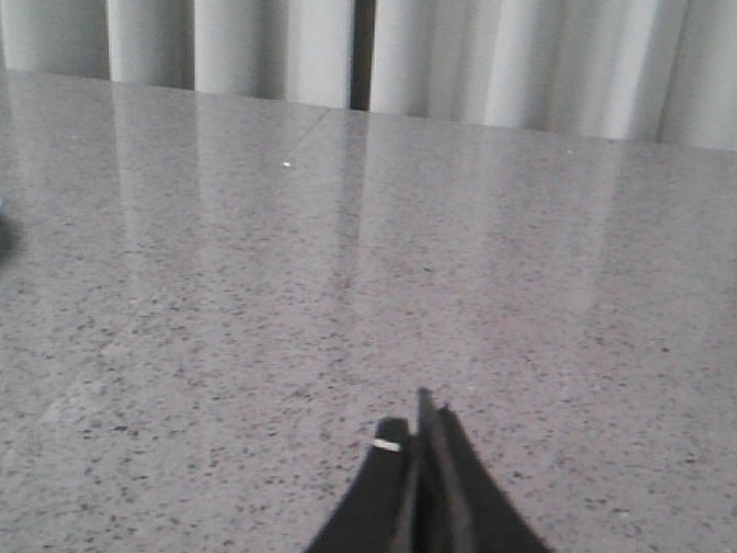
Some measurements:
depth order the surface at (591,138) vs the surface at (237,444) - farther:
surface at (591,138)
the surface at (621,2)/the surface at (619,280) closer to camera:
surface at (619,280)
closer to camera (the surface at (535,260) vs the surface at (47,163)):
surface at (535,260)
the surface at (151,340) z distance from camera (mm):
315
